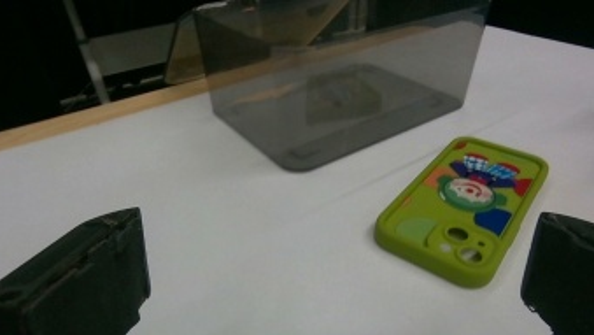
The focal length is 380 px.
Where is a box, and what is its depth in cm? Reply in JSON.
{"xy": [332, 72], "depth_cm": 27.0}
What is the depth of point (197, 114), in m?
0.398
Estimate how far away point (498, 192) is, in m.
0.266
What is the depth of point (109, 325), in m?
0.071
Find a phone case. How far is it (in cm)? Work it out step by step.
Pixel: (451, 221)
Edges: (415, 178), (516, 231)
Apparent span = sqrt((516 - 415)**2 + (231 - 178)**2) = 114 px
Physical span ~ 7.5 cm
Depth = focal length * physical span / apparent span = 380 * 7.5 / 114 = 25.0 cm
